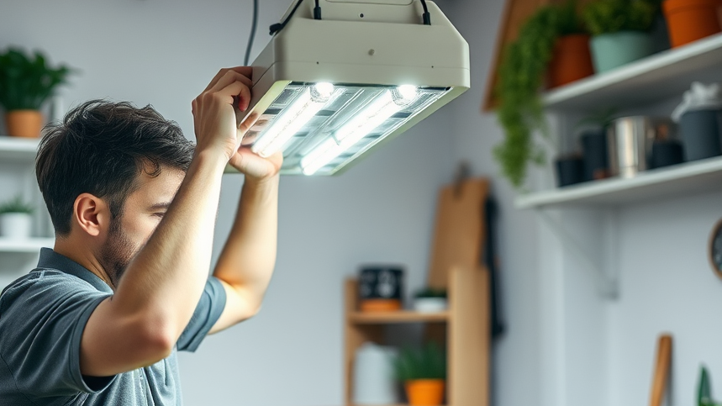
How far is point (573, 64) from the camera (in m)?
3.369
